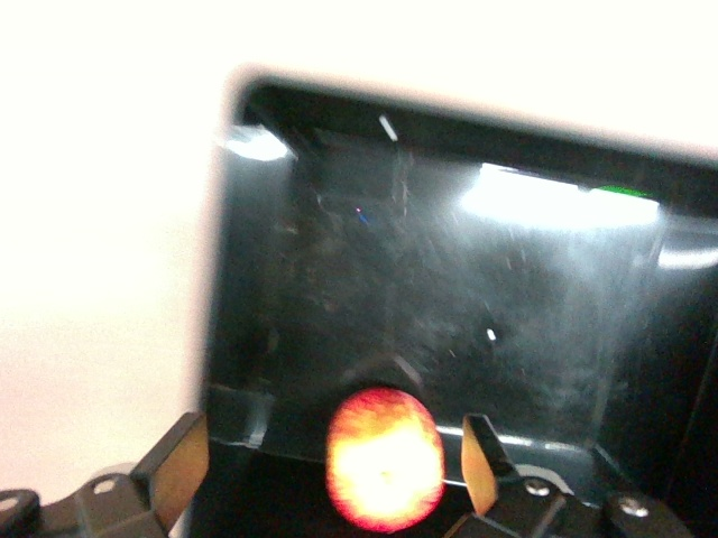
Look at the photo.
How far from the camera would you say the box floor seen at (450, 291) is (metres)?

The photo places the box floor seen at (450, 291) at a depth of 0.272 m.

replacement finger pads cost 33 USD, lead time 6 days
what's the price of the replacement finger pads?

33 USD

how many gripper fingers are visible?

two

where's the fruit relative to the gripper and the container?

The apple is in the black bin, between the two gripper fingers.

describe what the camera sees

A wrist-camera view of a shiny black bin on a pale surface, with a red-yellow apple between two dark gripper fingers.

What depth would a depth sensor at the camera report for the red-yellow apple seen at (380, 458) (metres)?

The z-distance from the camera to the red-yellow apple seen at (380, 458) is 0.225 m.

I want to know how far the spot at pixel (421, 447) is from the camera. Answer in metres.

The distance from the camera to the spot at pixel (421, 447) is 0.230 m.

